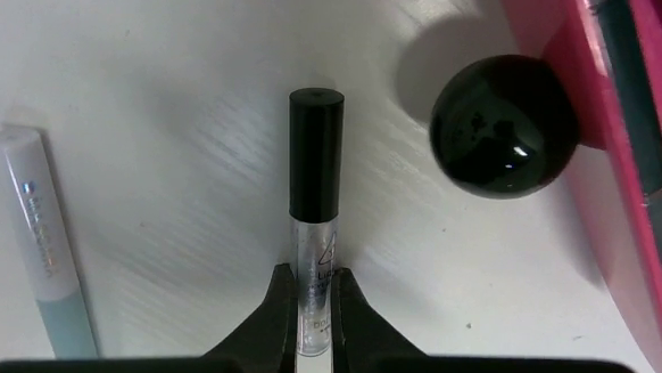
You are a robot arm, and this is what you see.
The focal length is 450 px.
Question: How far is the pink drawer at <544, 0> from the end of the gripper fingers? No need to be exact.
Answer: 10 cm.

